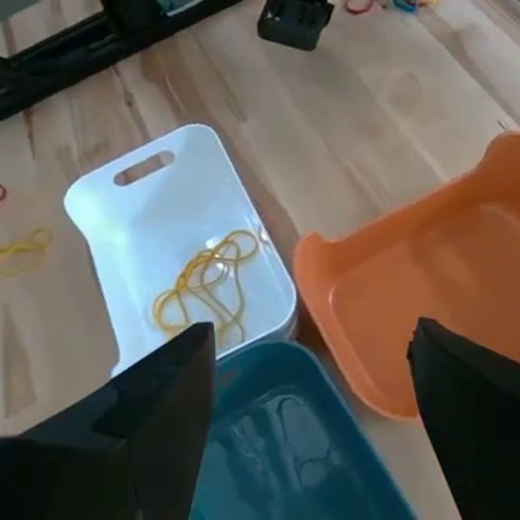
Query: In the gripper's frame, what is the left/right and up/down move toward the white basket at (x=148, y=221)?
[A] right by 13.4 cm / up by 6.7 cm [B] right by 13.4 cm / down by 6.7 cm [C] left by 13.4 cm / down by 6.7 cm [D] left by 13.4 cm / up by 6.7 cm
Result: [C] left by 13.4 cm / down by 6.7 cm
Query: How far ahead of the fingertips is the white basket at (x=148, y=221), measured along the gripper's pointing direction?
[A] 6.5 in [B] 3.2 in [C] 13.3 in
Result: [C] 13.3 in
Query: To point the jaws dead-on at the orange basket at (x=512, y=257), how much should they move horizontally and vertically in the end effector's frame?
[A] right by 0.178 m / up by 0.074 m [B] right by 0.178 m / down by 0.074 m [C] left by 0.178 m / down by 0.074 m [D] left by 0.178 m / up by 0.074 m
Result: [B] right by 0.178 m / down by 0.074 m
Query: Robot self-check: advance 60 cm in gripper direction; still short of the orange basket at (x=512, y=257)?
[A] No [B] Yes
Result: [A] No
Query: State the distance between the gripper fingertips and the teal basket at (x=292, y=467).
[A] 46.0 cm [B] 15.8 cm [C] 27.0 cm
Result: [C] 27.0 cm
